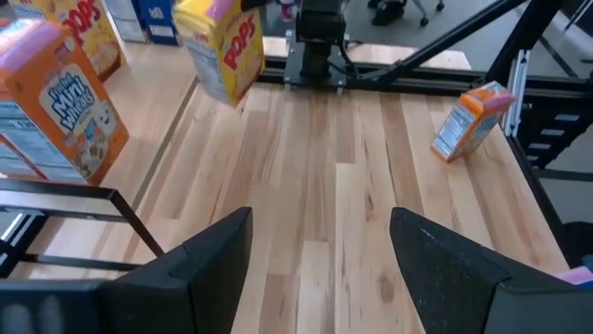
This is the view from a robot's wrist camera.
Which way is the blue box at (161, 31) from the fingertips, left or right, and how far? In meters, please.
From here, 0.206 meters left.
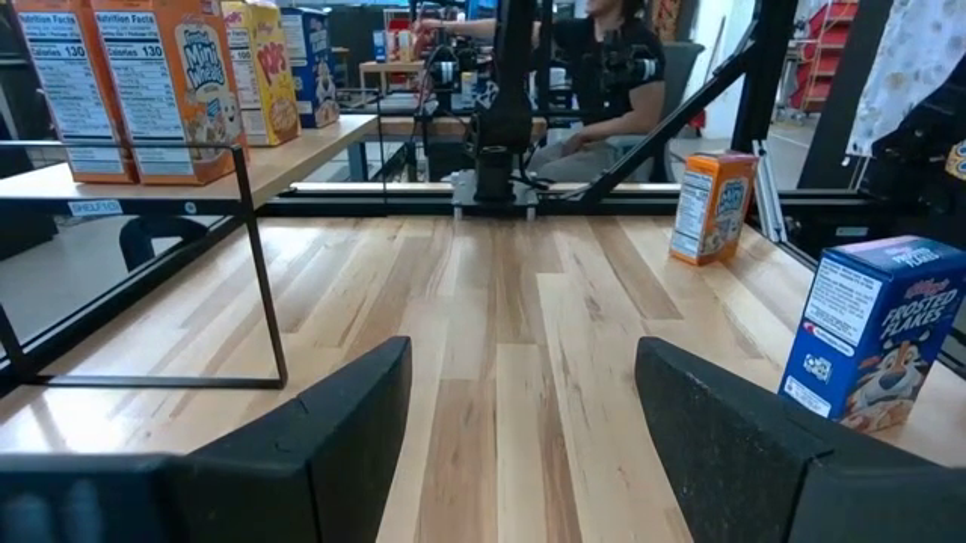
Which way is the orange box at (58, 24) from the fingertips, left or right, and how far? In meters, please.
From here, 0.268 meters left.
